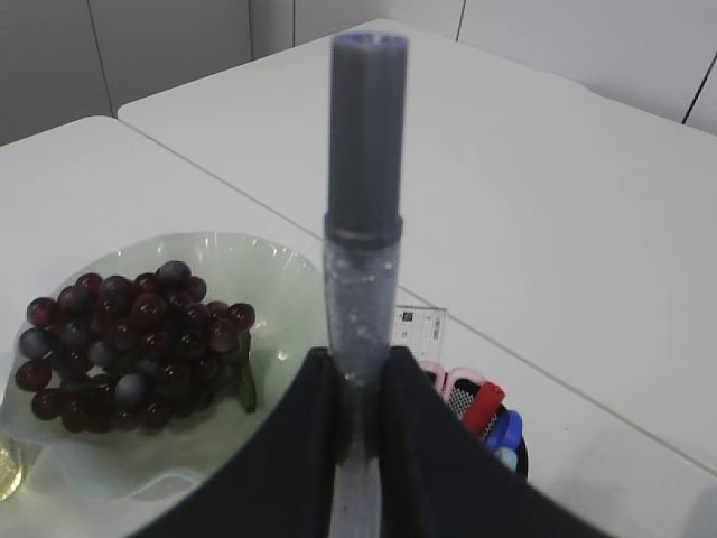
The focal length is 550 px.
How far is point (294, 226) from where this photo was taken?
55.9 centimetres

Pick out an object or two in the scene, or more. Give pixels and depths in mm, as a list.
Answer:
- glitter glue pen [362,241]: 94 mm

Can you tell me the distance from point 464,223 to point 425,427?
514 mm

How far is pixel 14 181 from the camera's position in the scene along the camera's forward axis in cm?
59.0

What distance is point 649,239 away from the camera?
58.7 centimetres

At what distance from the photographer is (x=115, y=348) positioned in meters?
0.324

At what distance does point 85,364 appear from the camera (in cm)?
34.5

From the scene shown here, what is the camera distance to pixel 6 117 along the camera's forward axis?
3.139 feet

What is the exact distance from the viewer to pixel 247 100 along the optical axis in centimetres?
77.4

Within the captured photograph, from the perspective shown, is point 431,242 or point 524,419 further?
point 431,242

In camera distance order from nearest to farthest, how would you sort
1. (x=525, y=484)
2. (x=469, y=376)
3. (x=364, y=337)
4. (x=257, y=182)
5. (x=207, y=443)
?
(x=525, y=484)
(x=364, y=337)
(x=469, y=376)
(x=207, y=443)
(x=257, y=182)

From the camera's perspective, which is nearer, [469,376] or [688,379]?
[469,376]

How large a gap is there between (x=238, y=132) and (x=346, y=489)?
0.635 m

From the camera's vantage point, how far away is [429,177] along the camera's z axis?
0.652 meters

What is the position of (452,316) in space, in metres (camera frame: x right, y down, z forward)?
(0.080, 0.060, 0.480)

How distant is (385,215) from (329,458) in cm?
4.3

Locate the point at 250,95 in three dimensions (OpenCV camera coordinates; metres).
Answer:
(-0.158, -0.218, 0.787)

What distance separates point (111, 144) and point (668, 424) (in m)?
0.634
